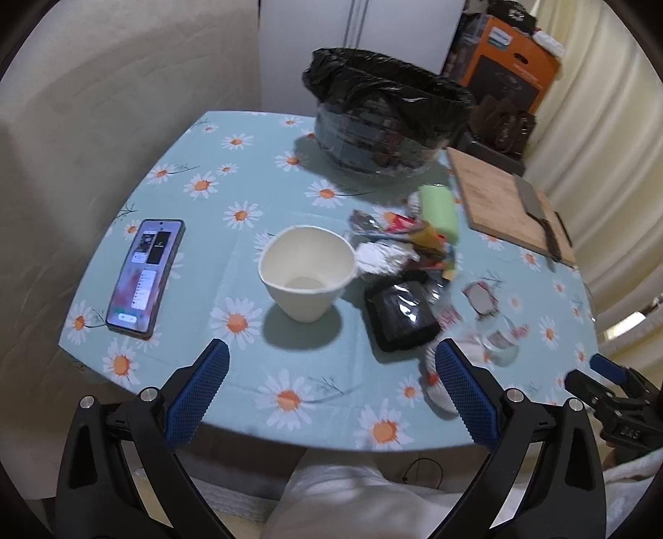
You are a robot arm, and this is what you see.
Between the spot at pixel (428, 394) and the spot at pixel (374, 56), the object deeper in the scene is the spot at pixel (374, 56).
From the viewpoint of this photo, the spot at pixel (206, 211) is 33.0 cm away.
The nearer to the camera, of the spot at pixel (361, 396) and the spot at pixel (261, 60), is the spot at pixel (361, 396).
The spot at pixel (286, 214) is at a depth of 34.7 cm.
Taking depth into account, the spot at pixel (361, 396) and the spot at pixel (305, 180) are 31.9 cm apart.
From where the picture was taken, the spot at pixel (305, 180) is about 38.8 cm away.
